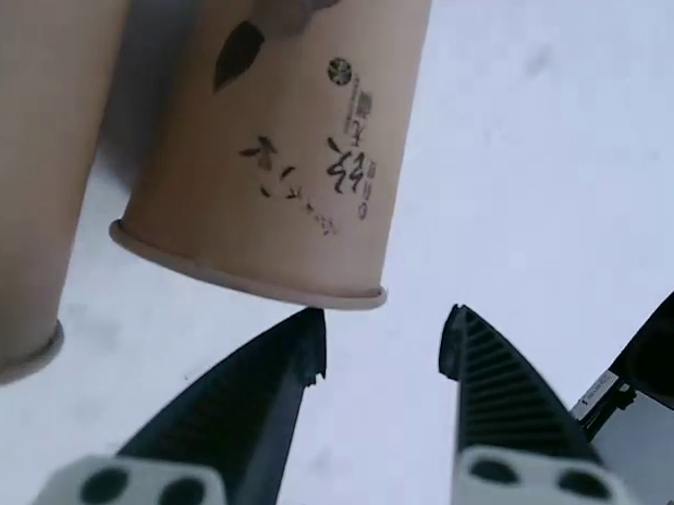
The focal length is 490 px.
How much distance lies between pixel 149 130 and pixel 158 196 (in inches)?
1.92

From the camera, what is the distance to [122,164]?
15.0cm

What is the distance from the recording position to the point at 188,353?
191 millimetres

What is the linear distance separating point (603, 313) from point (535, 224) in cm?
16.7

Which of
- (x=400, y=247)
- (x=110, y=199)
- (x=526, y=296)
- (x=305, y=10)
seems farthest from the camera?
(x=526, y=296)

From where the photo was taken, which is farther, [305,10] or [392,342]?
[392,342]

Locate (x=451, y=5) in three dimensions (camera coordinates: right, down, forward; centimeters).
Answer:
(4.6, -10.0, 19.9)

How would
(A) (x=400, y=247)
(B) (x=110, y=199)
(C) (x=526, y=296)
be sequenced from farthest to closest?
1. (C) (x=526, y=296)
2. (A) (x=400, y=247)
3. (B) (x=110, y=199)

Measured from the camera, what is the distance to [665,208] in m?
0.40

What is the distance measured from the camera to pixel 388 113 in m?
0.12

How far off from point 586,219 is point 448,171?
0.489 feet

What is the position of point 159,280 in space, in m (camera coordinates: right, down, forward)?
(-0.062, 0.010, 0.173)

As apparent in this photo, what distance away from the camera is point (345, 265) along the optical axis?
4.65 inches

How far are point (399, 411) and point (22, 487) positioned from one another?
18.9 cm

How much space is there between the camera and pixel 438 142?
224 mm

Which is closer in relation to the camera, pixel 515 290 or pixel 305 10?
pixel 305 10

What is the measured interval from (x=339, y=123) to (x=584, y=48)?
0.21 meters

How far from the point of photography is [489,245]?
0.915 ft

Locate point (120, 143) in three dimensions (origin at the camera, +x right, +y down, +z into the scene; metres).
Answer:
(-0.064, -0.032, 0.147)

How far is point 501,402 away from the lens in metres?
0.09

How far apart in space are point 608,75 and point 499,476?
280 millimetres

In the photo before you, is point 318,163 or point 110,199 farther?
point 110,199

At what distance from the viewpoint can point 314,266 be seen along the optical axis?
0.369 ft
